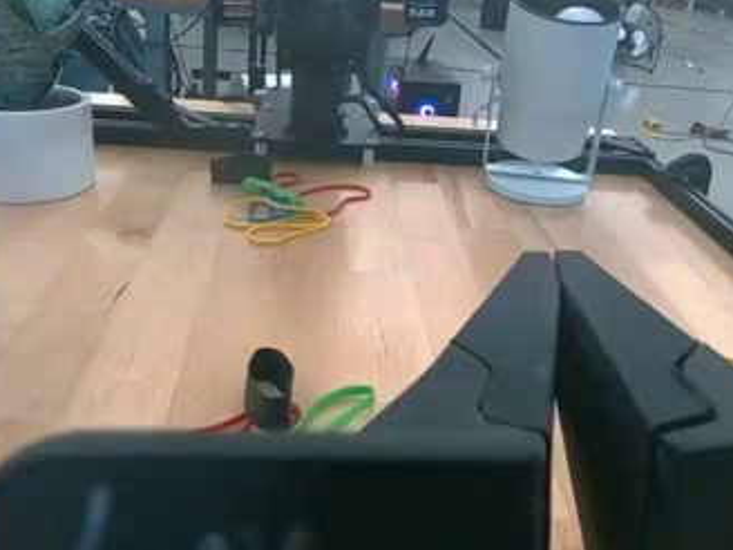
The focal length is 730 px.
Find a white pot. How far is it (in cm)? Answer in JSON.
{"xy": [23, 150], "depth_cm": 54.1}
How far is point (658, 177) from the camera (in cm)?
78.0
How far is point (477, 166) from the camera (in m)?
0.777
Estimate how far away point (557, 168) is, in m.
0.730
